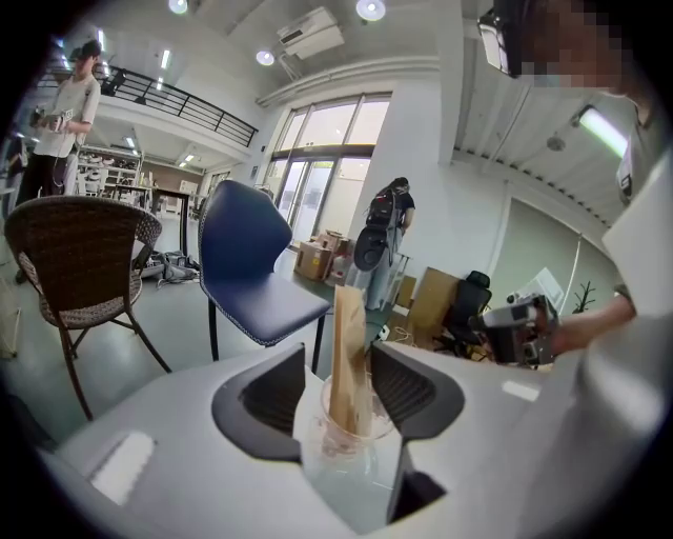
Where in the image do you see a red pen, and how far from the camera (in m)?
Not in the image
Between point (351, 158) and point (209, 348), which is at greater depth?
Point (351, 158)
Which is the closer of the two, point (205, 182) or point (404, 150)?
Point (404, 150)
